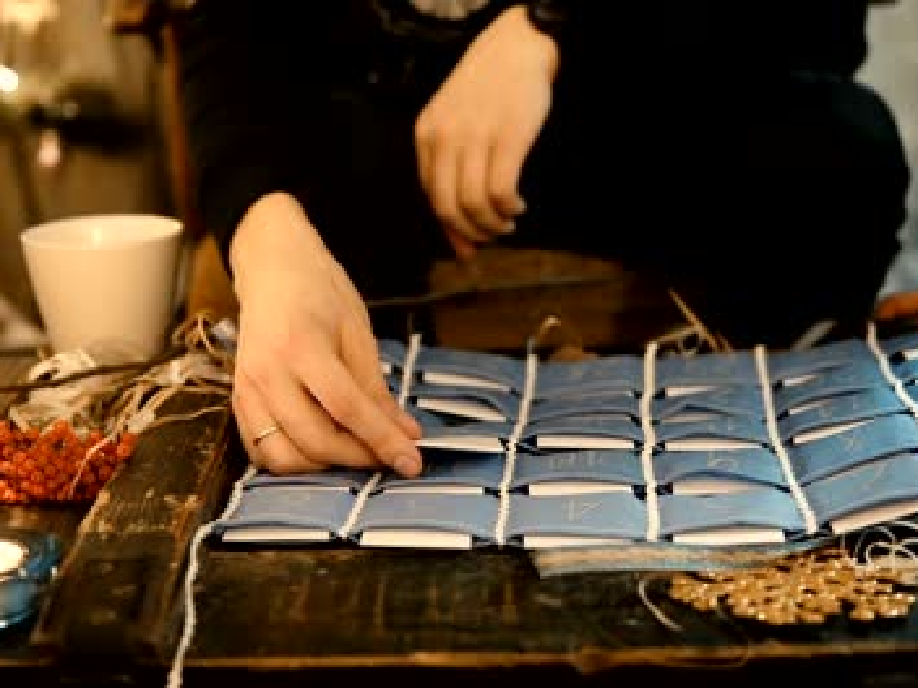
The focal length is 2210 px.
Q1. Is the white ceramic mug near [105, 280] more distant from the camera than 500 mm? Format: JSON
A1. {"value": true}

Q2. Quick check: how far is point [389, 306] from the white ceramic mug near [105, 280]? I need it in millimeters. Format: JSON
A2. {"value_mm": 150}

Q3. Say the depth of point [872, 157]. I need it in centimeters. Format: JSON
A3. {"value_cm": 116.6}

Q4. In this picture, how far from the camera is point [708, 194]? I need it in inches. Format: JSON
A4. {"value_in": 47.8}

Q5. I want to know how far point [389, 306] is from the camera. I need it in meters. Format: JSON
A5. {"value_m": 1.169}

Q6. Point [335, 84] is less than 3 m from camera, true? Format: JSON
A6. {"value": true}

